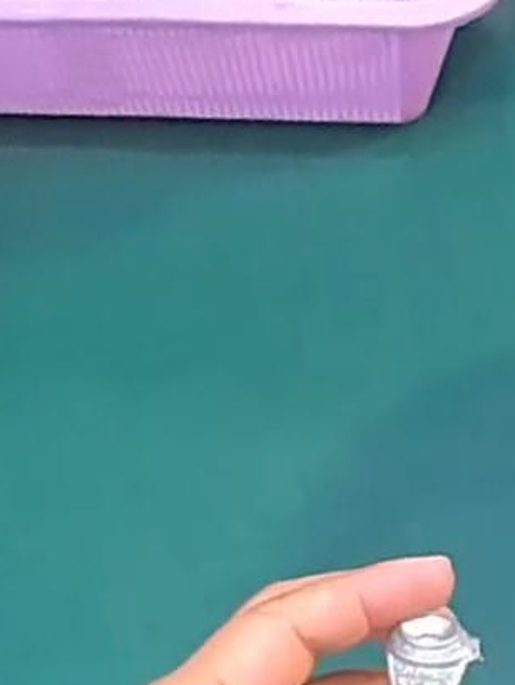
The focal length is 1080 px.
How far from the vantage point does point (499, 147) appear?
0.47 m

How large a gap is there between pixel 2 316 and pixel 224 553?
140 mm

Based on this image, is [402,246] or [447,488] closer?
[447,488]

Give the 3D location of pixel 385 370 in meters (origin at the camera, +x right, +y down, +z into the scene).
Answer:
(0.048, 0.011, 0.406)

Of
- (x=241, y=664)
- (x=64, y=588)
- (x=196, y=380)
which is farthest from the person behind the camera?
(x=196, y=380)

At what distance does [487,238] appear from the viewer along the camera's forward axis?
17.29 inches

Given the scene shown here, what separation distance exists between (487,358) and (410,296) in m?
0.04

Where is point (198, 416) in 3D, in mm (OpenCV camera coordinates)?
(-22, 28, 409)

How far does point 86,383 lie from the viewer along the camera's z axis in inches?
16.60

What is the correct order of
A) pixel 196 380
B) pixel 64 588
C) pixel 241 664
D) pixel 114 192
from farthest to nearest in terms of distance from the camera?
pixel 114 192, pixel 196 380, pixel 64 588, pixel 241 664

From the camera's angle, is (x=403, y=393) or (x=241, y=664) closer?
(x=241, y=664)

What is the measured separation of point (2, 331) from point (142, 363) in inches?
2.33

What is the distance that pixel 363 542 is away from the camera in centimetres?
36.9

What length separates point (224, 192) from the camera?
0.47 meters

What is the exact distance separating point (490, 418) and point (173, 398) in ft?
0.39

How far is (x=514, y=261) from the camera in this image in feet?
1.41

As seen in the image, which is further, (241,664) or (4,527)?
(4,527)

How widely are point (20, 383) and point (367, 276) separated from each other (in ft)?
0.46

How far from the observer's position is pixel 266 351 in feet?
1.38

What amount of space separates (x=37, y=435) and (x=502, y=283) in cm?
18.8

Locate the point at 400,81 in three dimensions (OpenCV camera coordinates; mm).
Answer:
(58, -104, 446)

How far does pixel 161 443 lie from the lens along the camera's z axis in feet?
1.32

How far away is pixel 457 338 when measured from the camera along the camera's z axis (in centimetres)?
41.0
